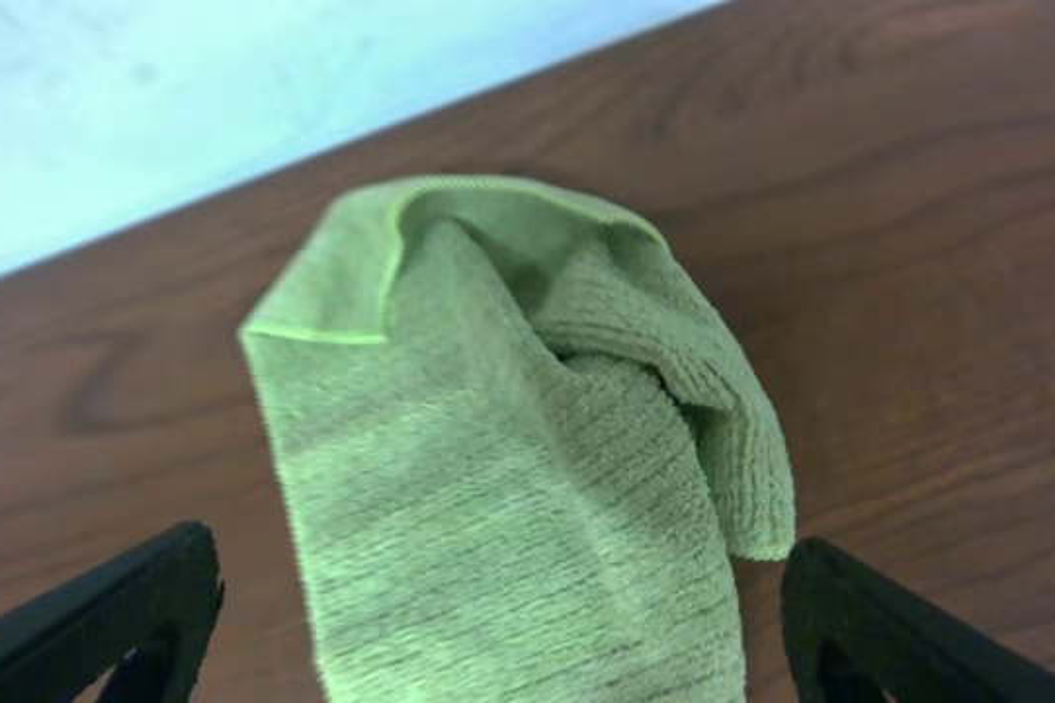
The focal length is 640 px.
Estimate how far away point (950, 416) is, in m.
0.211
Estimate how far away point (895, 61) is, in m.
0.271
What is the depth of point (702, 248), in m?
0.254
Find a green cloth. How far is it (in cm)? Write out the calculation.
Pixel: (528, 448)
Edges: (270, 438), (782, 438)
Size in pixels = 782 - 270 = 512 px
Physical size ~ 18.6 cm
Depth = focal length * physical size / size in pixels = 640 * 18.6 / 512 = 23.2 cm
